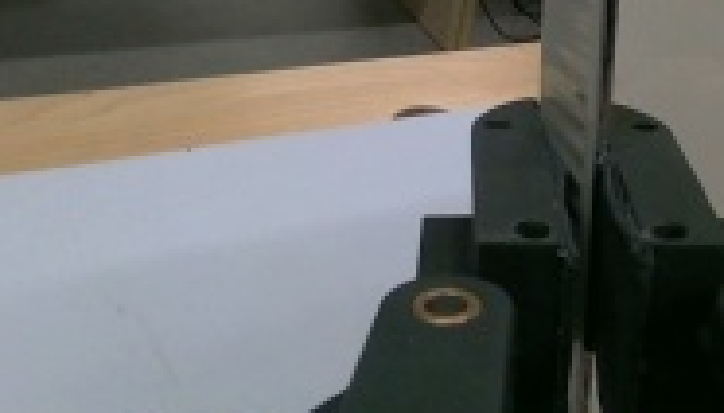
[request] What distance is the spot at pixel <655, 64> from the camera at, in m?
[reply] About 0.145 metres from the camera.
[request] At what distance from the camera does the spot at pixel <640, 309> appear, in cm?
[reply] About 7.7 centimetres.
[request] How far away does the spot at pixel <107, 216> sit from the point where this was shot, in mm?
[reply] Somewhere near 391 millimetres.
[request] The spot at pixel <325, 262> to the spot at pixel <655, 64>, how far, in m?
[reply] Looks like 0.249 metres.
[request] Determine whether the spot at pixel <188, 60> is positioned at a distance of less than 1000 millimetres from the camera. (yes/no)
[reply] No.
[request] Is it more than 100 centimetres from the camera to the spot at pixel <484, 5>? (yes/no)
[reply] Yes.
